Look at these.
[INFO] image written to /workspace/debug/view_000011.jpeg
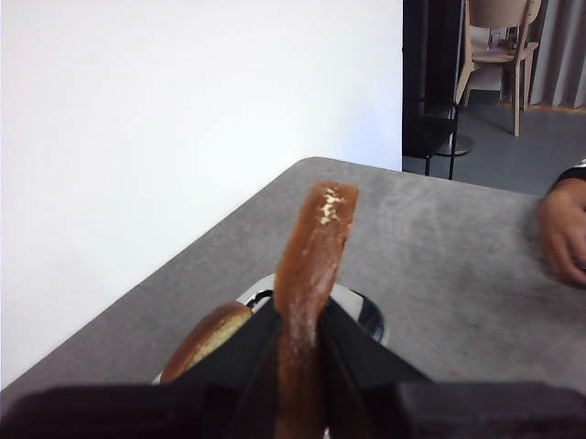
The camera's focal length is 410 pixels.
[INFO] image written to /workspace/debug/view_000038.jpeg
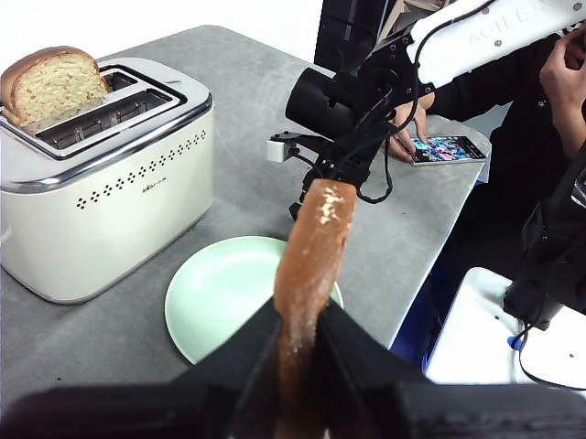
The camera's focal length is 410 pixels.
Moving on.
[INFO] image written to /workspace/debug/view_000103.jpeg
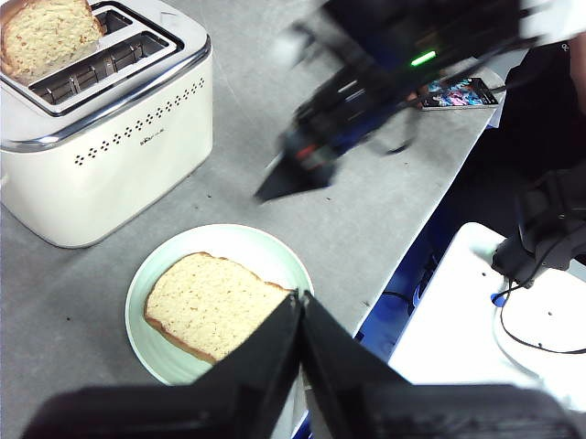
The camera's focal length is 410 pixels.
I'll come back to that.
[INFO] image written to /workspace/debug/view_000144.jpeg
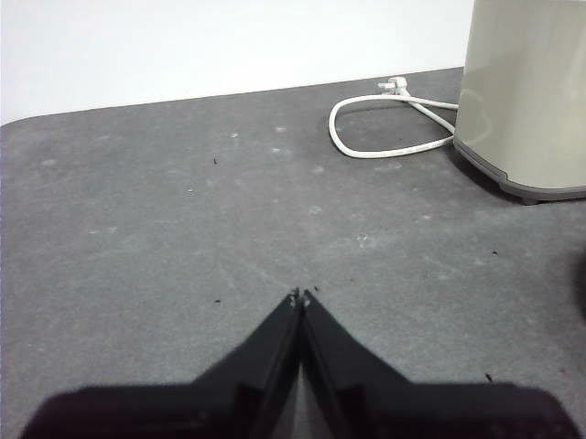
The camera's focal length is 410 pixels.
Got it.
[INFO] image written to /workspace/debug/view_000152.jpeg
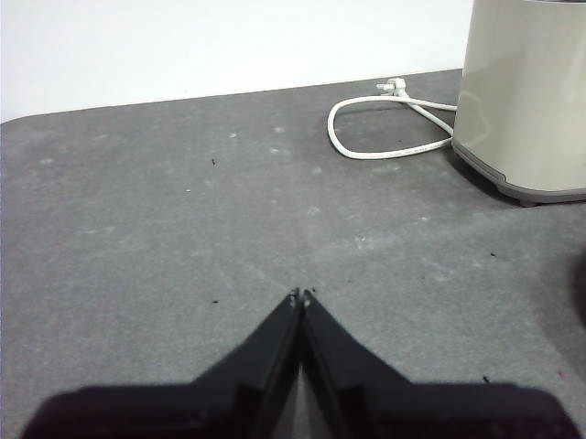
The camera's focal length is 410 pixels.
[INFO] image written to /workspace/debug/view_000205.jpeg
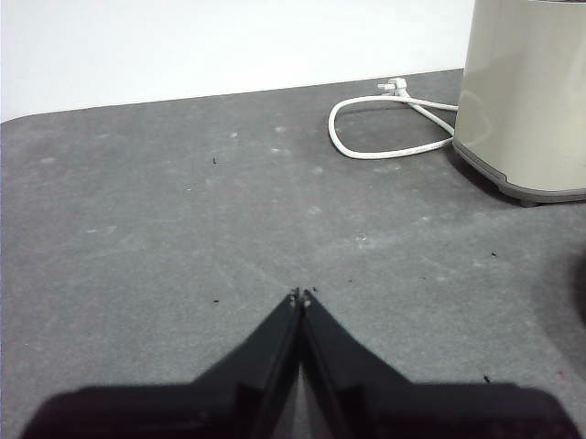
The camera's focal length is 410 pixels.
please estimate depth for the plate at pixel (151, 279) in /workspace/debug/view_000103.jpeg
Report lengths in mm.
460 mm
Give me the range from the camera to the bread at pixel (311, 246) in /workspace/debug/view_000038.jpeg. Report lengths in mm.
113 mm
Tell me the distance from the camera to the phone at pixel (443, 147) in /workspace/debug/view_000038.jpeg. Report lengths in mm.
819 mm
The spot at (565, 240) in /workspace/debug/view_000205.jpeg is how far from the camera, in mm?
339 mm
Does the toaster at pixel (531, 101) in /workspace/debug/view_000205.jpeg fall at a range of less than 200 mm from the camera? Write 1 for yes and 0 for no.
0
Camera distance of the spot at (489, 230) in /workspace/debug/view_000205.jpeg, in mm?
357 mm
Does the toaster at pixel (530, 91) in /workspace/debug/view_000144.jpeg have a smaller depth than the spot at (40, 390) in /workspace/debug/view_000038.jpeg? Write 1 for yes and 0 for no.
1
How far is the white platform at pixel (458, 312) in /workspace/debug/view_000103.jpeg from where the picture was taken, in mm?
515 mm
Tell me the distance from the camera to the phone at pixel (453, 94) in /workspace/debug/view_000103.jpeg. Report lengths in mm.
778 mm
